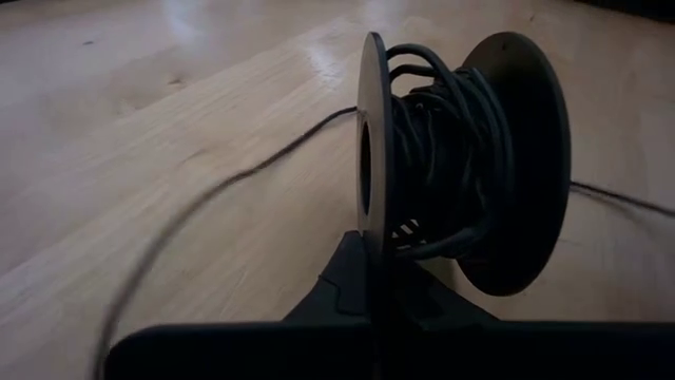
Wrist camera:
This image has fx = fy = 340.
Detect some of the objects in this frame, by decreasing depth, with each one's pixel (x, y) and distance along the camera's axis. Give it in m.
1. black cable: [575, 186]; 0.155 m
2. black cable: [124, 295]; 0.099 m
3. black cable: [455, 182]; 0.091 m

